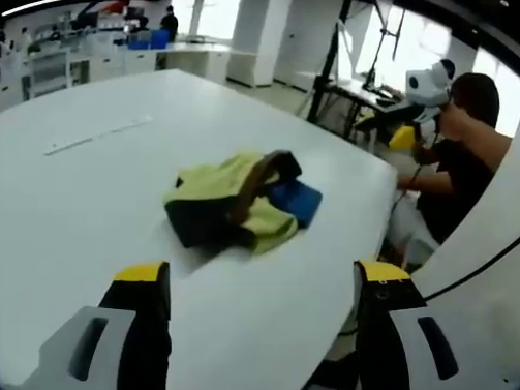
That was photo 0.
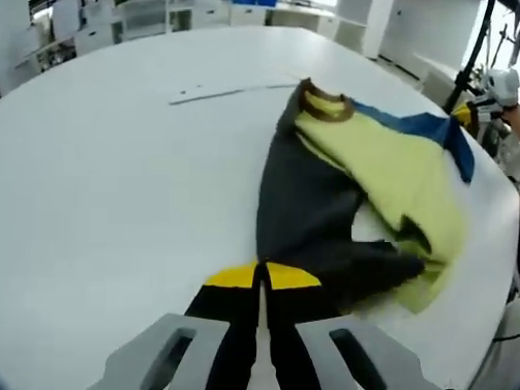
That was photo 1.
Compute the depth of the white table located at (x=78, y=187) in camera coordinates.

The distance between the lens and the white table located at (x=78, y=187) is 20.7 cm.

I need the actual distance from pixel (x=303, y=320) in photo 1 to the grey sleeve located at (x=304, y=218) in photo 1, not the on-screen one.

From pixel (x=303, y=320) in photo 1 to the grey sleeve located at (x=304, y=218) in photo 1 it is 12.0 cm.

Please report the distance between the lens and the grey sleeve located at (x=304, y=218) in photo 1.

The distance between the lens and the grey sleeve located at (x=304, y=218) in photo 1 is 18.3 cm.

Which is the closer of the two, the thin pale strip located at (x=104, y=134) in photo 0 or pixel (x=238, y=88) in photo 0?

Depth-wise, of the thin pale strip located at (x=104, y=134) in photo 0 and pixel (x=238, y=88) in photo 0, the nearer is the thin pale strip located at (x=104, y=134) in photo 0.

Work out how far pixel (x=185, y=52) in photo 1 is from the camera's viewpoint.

The camera sees pixel (x=185, y=52) in photo 1 at a depth of 46.8 cm.

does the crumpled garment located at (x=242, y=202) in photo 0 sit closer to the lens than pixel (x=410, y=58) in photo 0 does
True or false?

True.

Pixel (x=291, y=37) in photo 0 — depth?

The camera sees pixel (x=291, y=37) in photo 0 at a depth of 389.4 cm.

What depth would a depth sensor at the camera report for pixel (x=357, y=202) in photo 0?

The scene depth at pixel (x=357, y=202) in photo 0 is 40.8 cm.

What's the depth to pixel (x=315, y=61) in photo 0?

From the lens, pixel (x=315, y=61) in photo 0 is about 391.0 cm away.

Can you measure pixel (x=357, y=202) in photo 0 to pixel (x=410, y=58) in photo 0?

distance from pixel (x=357, y=202) in photo 0 to pixel (x=410, y=58) in photo 0 is roughly 445.5 cm

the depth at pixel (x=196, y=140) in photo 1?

Pixel (x=196, y=140) in photo 1 is at a depth of 26.4 cm.

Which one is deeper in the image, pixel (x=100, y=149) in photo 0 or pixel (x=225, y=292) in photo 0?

Between pixel (x=225, y=292) in photo 0 and pixel (x=100, y=149) in photo 0, the greater distance from the camera belongs to pixel (x=100, y=149) in photo 0.

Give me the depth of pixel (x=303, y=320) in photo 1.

The distance from the camera to pixel (x=303, y=320) in photo 1 comes out to 6.7 cm.

